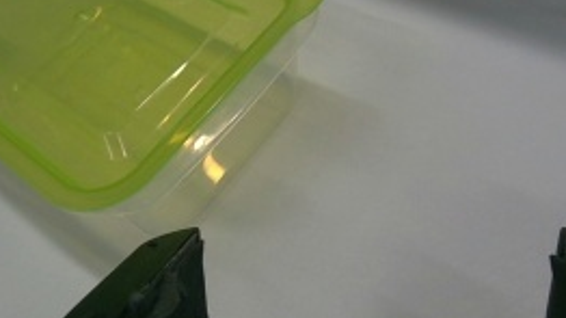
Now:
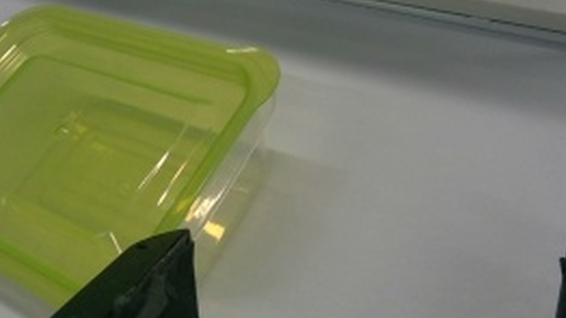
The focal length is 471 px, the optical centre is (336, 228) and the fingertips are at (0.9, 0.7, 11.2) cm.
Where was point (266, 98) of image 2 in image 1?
[306, 14]
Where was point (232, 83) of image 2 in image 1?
out of view
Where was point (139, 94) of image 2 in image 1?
out of view
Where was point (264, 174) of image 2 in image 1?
[291, 101]
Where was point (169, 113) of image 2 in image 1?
[195, 20]
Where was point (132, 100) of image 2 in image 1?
[160, 0]
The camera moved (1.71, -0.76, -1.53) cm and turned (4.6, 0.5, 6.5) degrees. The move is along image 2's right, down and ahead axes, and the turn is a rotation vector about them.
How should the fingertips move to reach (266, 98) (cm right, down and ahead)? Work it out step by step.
Match in image 1: (306, 14)
Lens distortion: small
With the camera's turn undone = (306, 14) rotated by (-4.6, -0.5, -6.5) degrees = (282, 63)
Shift in y = 63 - 98 = -35 px
Pixels from centre = 63 - 228 = -165 px
Depth = (focal length * move down - pixels from centre * move ahead) / shift = (471 * (-0.76) - (-165) * (-1.53)) / (-35) = (-357.96 - 252.45) / (-35) = -610.41 / (-35) = 17.4 cm
Right of the camera = (x - centre x) * depth / focal length = (266 - 336) * 17.4 / 471 = -2.6 cm
Down from the camera = (y - centre y) * depth / focal length = (98 - 228) * 17.4 / 471 = -4.8 cm
From the fingertips = (right, down, depth) - fingertips = (-2.6, -4.8, 17.4) - (0.9, 0.7, 11.2) = (-3.5, -5.5, 6.2) cm
If I closed now, would that point be between the fingertips? no
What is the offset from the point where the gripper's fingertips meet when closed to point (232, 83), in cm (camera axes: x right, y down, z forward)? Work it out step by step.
Match in image 1: out of view, so can't triangulate
Estimated depth ≈ 18.6 cm
Right of the camera = (x - centre x) * depth / focal length = (232 - 336) * 18.6 / 471 = -4.1 cm
Down from the camera = (y - centre y) * depth / focal length = (83 - 228) * 18.6 / 471 = -5.7 cm
From the fingertips = (right, down, depth) - fingertips = (-4.1, -5.7, 18.6) - (0.9, 0.7, 11.2) = (-5.0, -6.4, 7.4) cm
If I closed now, would that point be between the fingertips? no
